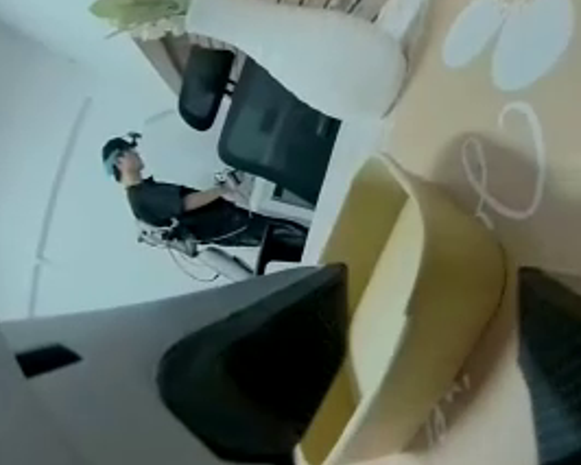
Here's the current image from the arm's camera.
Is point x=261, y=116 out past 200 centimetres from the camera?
No.
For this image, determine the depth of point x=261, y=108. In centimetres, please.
118 centimetres.
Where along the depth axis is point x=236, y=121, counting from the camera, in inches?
49 inches.
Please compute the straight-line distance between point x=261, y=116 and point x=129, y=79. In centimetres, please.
153 centimetres.
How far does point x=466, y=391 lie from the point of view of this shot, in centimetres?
14 centimetres.
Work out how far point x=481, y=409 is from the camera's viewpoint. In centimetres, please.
13 centimetres.
